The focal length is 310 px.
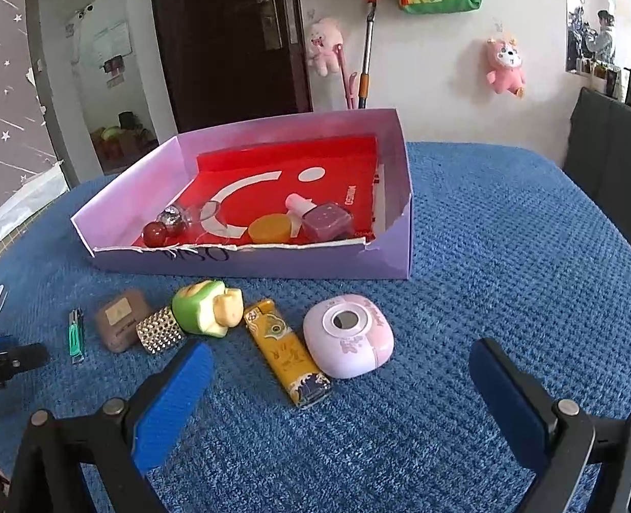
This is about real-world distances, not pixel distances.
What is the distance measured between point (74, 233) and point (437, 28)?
1309 mm

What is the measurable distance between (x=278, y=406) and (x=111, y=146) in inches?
181.17

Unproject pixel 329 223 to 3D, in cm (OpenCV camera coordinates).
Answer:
(1.1, -2.6, 25.0)

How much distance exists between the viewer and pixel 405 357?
0.169m

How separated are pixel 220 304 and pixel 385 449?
12.7 cm

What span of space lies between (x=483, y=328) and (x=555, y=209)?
7.73 inches

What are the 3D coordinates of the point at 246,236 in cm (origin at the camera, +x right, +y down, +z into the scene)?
(-6.5, -1.9, 29.0)

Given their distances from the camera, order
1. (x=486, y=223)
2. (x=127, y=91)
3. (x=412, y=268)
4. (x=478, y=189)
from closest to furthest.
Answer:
1. (x=412, y=268)
2. (x=486, y=223)
3. (x=478, y=189)
4. (x=127, y=91)

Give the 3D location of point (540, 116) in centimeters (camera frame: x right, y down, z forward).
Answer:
(97.3, -62.0, 100.6)

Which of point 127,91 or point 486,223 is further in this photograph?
point 127,91

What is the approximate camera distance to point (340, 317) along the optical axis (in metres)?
0.170

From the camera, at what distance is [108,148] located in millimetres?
3462

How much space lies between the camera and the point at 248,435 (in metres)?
0.145

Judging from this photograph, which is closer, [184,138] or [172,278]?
[172,278]

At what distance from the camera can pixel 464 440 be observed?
12.2 centimetres

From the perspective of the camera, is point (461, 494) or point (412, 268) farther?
point (412, 268)

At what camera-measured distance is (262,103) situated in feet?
3.188

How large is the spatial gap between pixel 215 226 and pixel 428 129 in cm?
117.4

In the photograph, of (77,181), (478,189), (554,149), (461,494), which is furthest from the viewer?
(77,181)

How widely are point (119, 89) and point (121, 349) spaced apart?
464.8cm

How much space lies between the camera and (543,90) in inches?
36.70

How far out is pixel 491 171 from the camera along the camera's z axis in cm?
33.4

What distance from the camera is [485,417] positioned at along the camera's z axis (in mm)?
129
